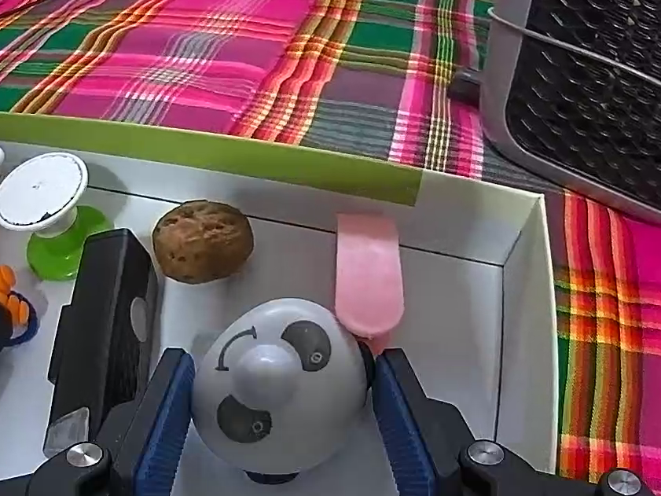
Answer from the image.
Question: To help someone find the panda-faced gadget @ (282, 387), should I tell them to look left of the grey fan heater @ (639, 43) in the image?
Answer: yes

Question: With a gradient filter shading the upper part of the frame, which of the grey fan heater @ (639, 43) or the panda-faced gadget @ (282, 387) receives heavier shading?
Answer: the grey fan heater

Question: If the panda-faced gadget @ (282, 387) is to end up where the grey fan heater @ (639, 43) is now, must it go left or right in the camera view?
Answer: right

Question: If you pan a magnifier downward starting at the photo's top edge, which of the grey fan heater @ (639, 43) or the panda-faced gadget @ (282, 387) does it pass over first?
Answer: the grey fan heater

